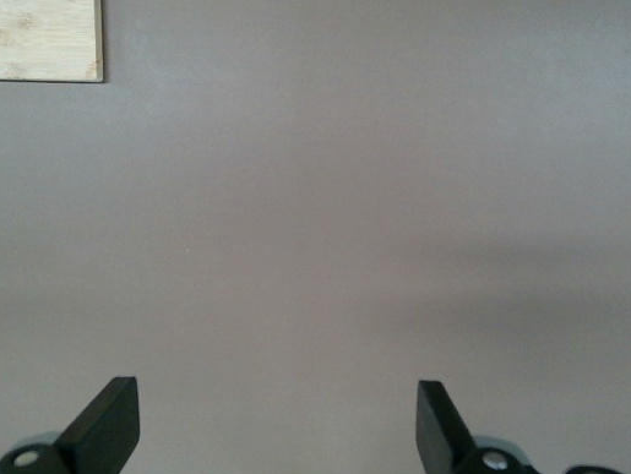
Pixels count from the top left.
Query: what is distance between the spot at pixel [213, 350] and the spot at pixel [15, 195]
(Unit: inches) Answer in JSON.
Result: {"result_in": 12.5}
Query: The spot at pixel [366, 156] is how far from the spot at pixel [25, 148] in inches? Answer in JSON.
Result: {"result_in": 16.5}
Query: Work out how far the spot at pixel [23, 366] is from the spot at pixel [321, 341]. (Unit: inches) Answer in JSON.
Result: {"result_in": 15.7}
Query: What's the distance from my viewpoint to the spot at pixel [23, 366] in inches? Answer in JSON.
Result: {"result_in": 24.9}
